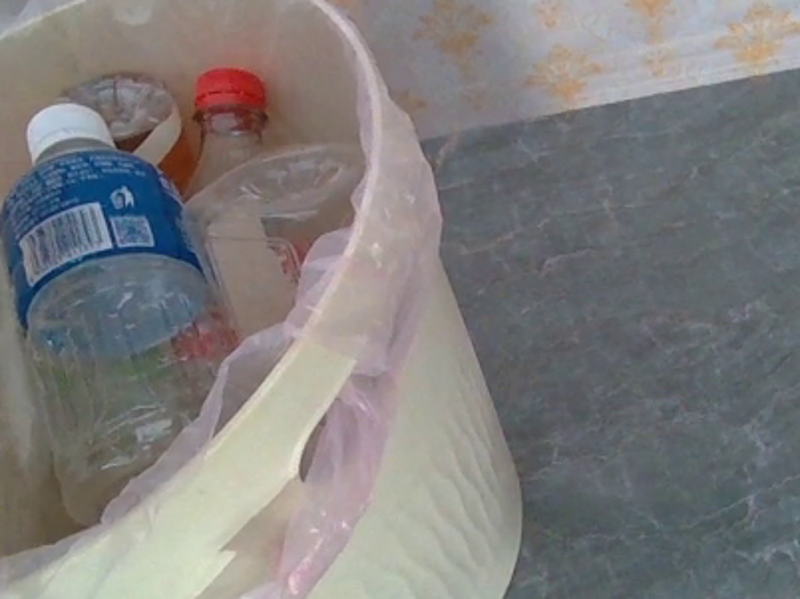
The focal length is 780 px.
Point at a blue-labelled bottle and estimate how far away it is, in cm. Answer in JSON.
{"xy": [130, 333], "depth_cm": 23.7}
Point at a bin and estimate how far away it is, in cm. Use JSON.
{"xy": [267, 570], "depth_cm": 22.4}
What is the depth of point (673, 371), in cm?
48.8
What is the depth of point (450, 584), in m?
0.358
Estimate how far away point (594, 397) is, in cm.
49.5
